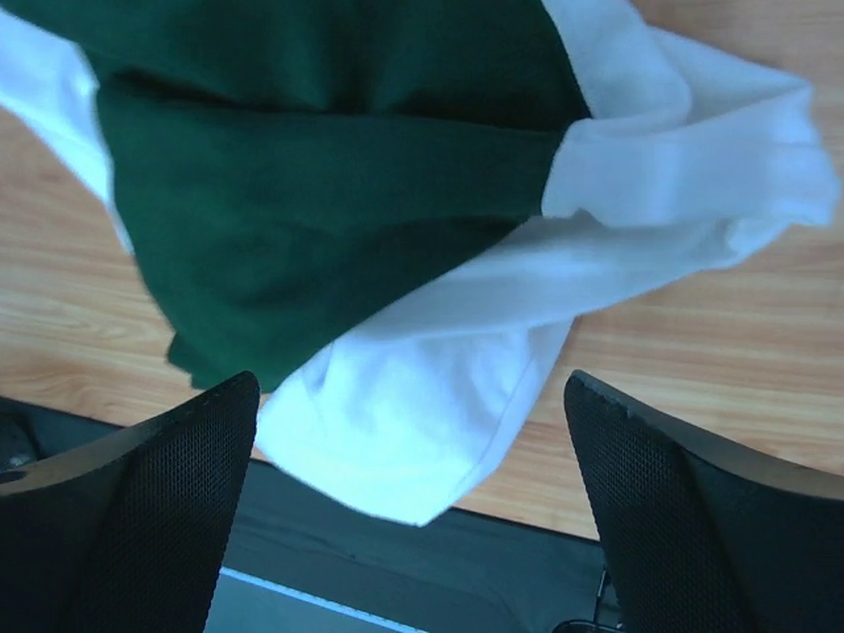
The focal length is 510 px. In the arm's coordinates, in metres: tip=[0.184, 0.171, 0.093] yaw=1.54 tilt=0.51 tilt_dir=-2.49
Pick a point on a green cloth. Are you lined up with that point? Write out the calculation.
Green cloth: at (318, 154)
Spot straight below the gripper: (441, 338)
Offset right in the picture ≈ -0.034 m
Offset up in the picture ≈ 0.060 m
Picture right, in the arm's axes = (cos(yaw), sin(yaw)) = (cos(1.54), sin(1.54)) = (0.031, 1.000)
Picture up, in the arm's axes = (-sin(yaw), cos(yaw)) = (-1.000, 0.031)
Move = offset right × picture right + offset up × picture up = -0.034 × (0.031, 1.000) + 0.060 × (-1.000, 0.031) = (-0.061, -0.032) m
Target = tip + move = (0.184, 0.171) + (-0.061, -0.032) = (0.123, 0.139) m
Length of the move = √((-0.061)² + (-0.032)²) = 0.069 m
Lined up (within 0.02 m)? 0.069 ≥ 0.02, so no
